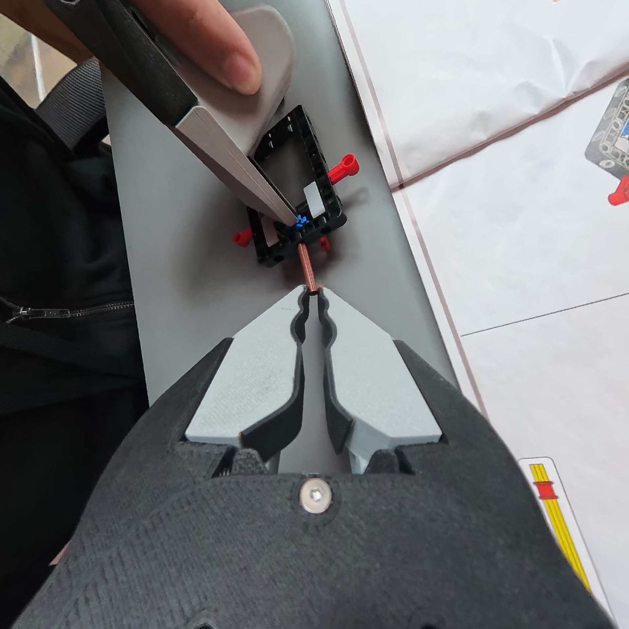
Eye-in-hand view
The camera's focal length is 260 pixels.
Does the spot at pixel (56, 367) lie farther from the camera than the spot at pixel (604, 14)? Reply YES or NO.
YES

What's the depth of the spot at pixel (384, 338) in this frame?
roughly 9.7 cm

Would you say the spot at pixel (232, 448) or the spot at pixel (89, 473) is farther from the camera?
the spot at pixel (89, 473)

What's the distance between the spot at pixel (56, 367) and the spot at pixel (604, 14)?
roughly 38.3 cm

